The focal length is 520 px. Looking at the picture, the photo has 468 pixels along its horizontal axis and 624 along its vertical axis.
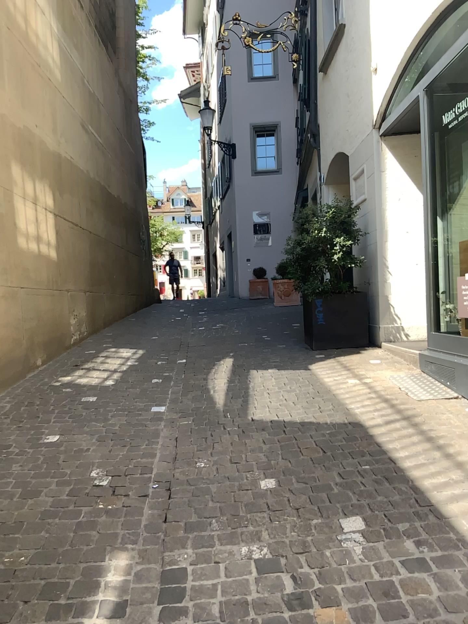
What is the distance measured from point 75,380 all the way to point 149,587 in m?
3.12

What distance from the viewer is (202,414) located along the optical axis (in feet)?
12.4

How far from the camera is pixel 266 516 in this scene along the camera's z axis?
234cm

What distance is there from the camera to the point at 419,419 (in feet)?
11.0

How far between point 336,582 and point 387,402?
2018 millimetres

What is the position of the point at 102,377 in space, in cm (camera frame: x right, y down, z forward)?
(-124, 63, 487)

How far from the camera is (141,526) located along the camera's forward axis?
7.61ft

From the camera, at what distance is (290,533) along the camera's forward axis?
2197mm

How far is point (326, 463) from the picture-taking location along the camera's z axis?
2.82 meters

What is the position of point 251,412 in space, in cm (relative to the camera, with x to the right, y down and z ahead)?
(12, 73, 373)

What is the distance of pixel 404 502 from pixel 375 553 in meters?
0.41

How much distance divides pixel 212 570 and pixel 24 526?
909 millimetres

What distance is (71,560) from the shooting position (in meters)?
2.08

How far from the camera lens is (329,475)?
2.67m

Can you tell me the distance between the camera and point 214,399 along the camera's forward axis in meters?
4.10

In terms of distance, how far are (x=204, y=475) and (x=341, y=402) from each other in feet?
4.55

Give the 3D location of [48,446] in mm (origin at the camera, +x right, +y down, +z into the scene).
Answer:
(-1142, 833, 3197)
